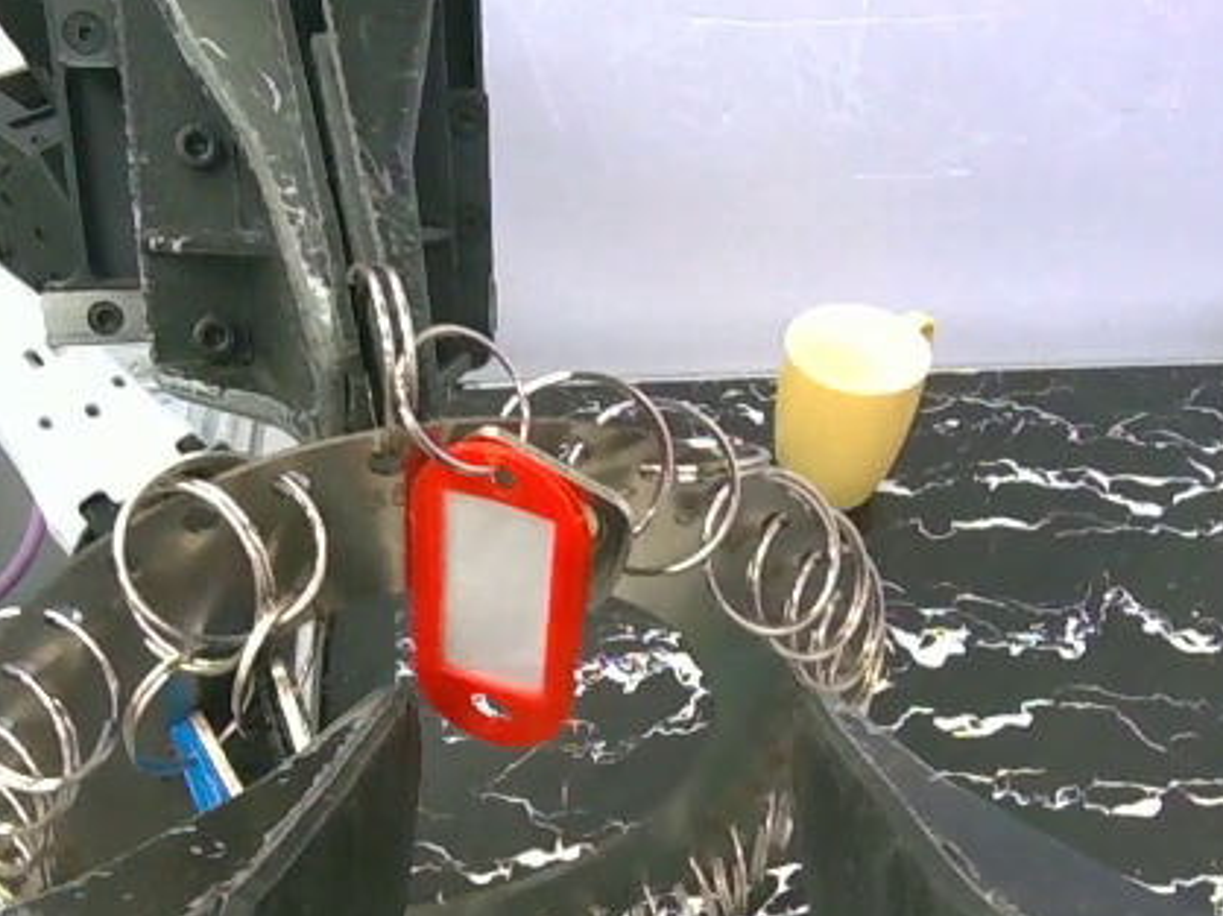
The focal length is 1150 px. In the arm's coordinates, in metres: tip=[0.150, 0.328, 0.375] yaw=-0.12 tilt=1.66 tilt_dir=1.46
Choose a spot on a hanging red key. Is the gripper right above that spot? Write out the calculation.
Hanging red key: pixel (490, 583)
Spot straight below the gripper: (603, 714)
Gap right in the image: about -0.014 m
Gap up in the image: about 0.001 m
Image right, in the arm's axes = (cos(yaw), sin(yaw)) = (cos(-0.12), sin(-0.12)) = (0.993, -0.120)
Image up, in the arm's axes = (-sin(yaw), cos(yaw)) = (0.120, 0.993)
Move = gap right * image right + gap up * image up = -0.014 * (0.993, -0.120) + 0.001 * (0.120, 0.993) = (-0.014, 0.003) m
New position = tip + move = (0.150, 0.328) + (-0.014, 0.003) = (0.136, 0.331) m
Distance to move = sqrt((-0.014)^2 + 0.003^2) = 0.014 m
Lined up (within 0.02 m)? 0.014 < 0.02, so yes
